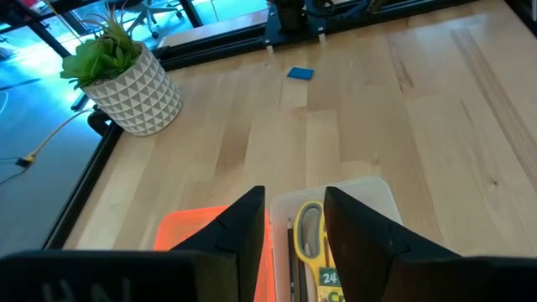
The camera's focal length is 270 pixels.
Operator: Sideways distance, fingertips to the green-and-yellow crayon box near (329, 284)? Give it in centimetres.
Robot: 4.2 cm to the right.
Operator: Sideways distance, fingertips to the case near (373, 191)? Give it in centimetres.
Robot: 10.5 cm to the right.
Operator: Robot, how far are your fingertips from the thin dark pencil near (291, 252)? Give it in centimetres.
Robot: 21.1 cm.
